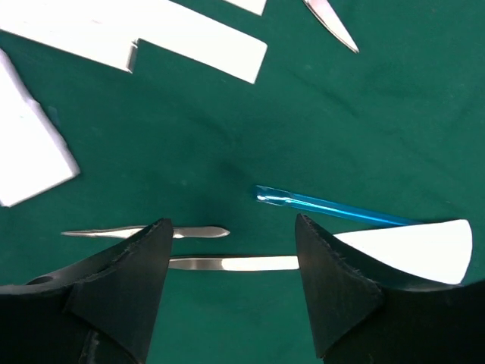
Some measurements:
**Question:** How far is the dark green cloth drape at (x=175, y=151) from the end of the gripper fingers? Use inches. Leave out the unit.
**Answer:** 2.4

